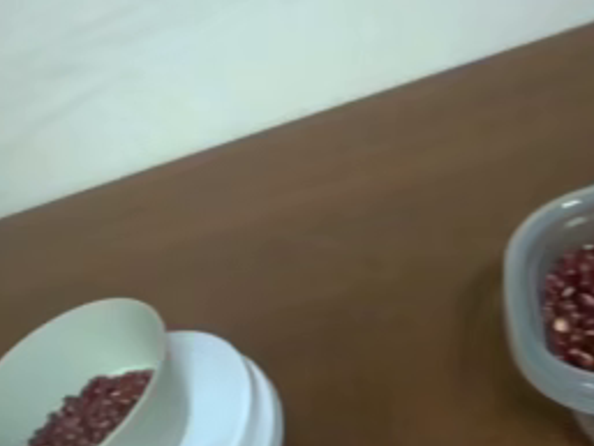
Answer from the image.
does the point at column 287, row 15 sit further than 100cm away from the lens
no
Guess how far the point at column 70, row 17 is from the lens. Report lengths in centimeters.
I'd estimate 65.9cm.
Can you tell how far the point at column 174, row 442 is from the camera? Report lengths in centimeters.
35.3cm from the camera.
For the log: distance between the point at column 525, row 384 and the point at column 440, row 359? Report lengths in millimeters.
approx 49mm
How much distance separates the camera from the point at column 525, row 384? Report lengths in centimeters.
Approximately 35.8cm.
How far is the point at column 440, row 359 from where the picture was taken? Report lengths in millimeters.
That's 393mm.
